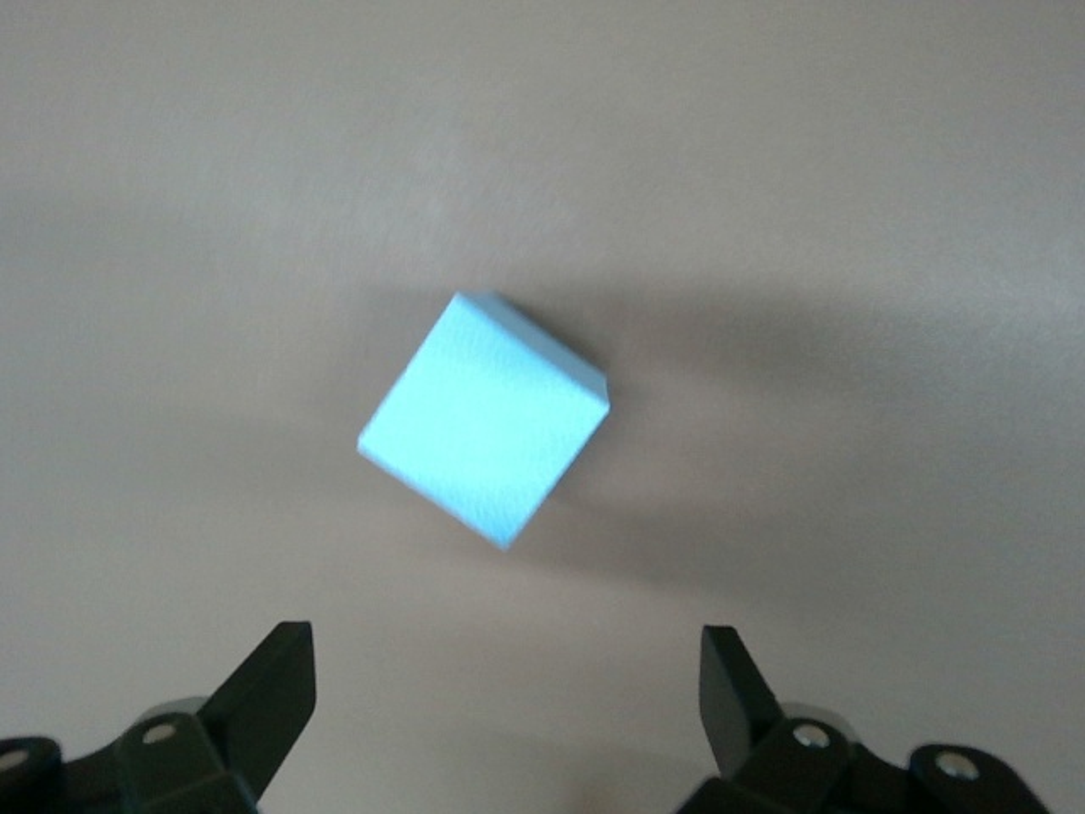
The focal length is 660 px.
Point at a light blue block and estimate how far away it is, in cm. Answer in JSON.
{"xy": [492, 411], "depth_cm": 20.8}
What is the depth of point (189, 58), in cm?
24.9
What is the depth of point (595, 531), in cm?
27.8
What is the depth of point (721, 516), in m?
0.27
